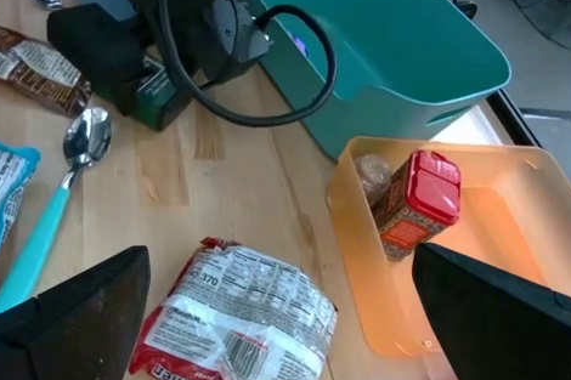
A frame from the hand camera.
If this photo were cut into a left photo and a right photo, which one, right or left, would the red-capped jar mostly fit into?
right
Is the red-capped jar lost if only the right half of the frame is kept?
no
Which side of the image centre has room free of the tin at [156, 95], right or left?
right
